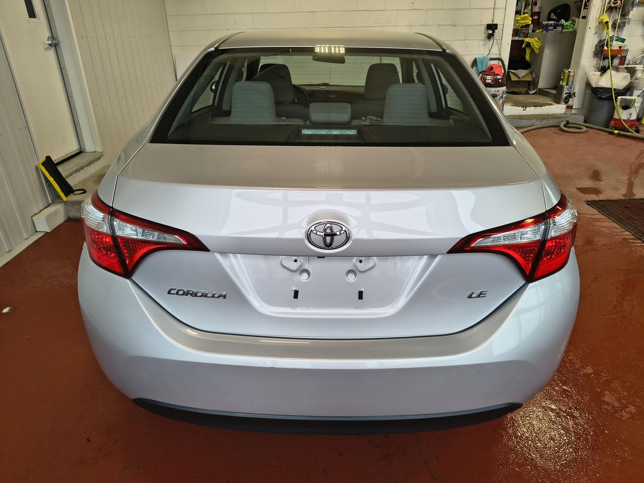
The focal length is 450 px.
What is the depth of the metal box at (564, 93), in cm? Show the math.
Endpoints: (560, 84), (560, 104)
True span ≈ 31.2 cm
Span in the image = 104 - 84 = 20 px
Distance = focal length × true span / span in the image = 450 × 31.2 / 20 = 702.0 cm
